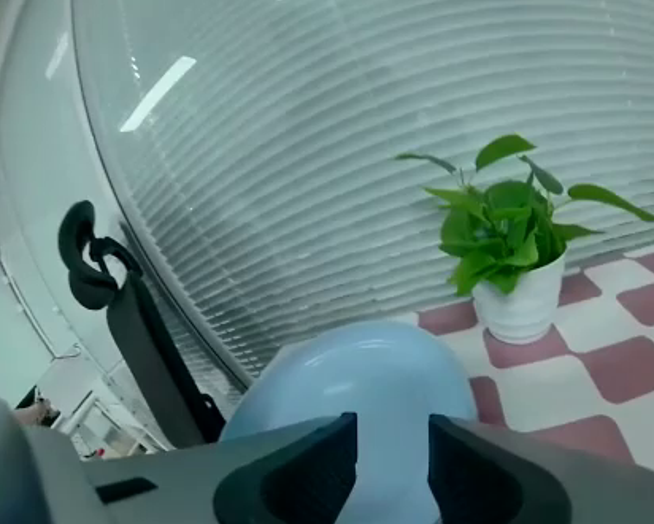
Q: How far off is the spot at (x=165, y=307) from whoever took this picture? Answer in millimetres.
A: About 556mm.
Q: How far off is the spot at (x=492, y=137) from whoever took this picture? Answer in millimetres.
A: About 255mm.
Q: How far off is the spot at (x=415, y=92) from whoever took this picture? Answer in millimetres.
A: About 271mm.
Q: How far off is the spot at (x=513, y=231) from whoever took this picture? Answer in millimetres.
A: About 165mm.
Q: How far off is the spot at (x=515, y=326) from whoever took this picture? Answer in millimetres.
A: About 181mm.
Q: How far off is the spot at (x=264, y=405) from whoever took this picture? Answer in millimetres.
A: About 266mm.
